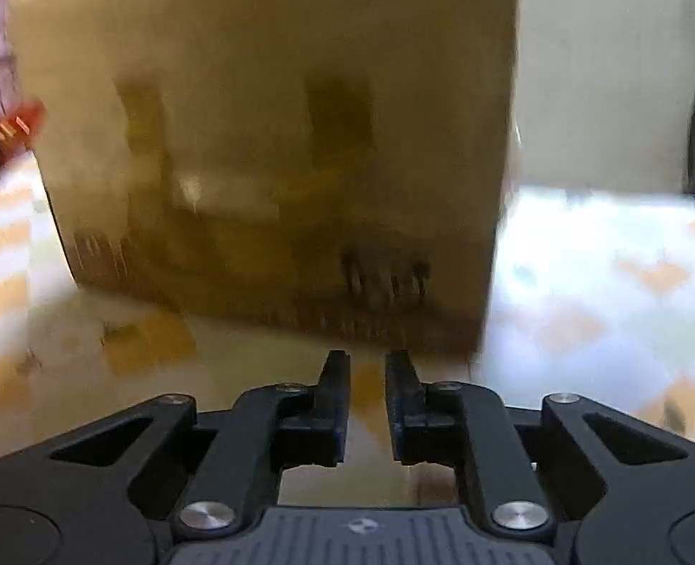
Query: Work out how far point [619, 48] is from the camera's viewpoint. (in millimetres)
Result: 1319 mm
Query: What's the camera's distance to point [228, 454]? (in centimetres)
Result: 7.3 cm
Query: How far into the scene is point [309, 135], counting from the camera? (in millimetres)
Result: 237 mm
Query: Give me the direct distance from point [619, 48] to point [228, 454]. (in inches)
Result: 64.9 in
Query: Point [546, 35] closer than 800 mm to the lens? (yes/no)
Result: no
